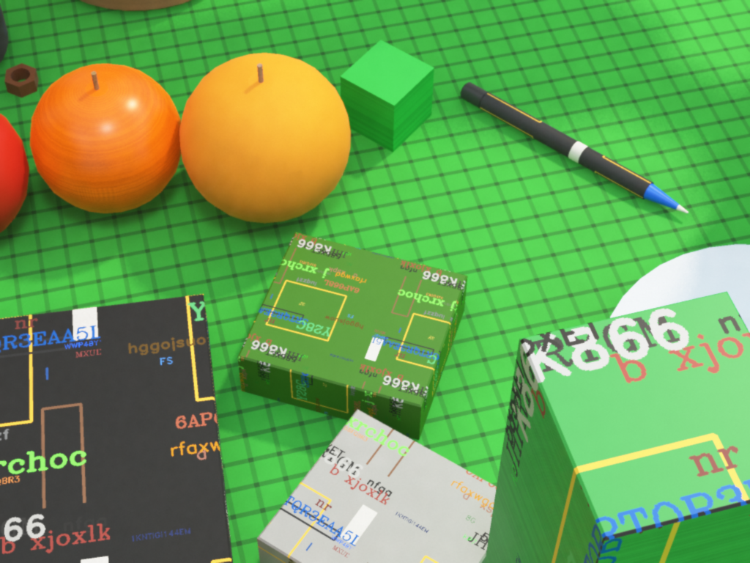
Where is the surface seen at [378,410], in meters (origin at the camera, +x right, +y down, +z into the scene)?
(0.001, 0.057, 0.619)

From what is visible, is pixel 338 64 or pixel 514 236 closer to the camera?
pixel 514 236

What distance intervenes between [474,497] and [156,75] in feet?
1.062

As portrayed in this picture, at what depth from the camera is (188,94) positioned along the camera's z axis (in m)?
0.762

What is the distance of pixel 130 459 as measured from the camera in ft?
1.949

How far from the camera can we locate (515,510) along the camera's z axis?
476mm

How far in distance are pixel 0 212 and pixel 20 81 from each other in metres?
0.118

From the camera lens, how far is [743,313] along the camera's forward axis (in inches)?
26.30

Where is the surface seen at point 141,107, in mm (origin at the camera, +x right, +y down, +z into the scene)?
(-112, -83, 668)

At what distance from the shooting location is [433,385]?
24.73 inches

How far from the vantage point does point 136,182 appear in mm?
672

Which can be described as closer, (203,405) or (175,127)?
(203,405)

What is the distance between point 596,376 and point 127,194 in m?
0.328

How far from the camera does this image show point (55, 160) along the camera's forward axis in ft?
2.184

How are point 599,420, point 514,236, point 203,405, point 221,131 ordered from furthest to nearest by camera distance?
point 514,236, point 221,131, point 203,405, point 599,420

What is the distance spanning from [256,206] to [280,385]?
9.2 centimetres

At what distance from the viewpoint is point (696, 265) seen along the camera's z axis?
672mm

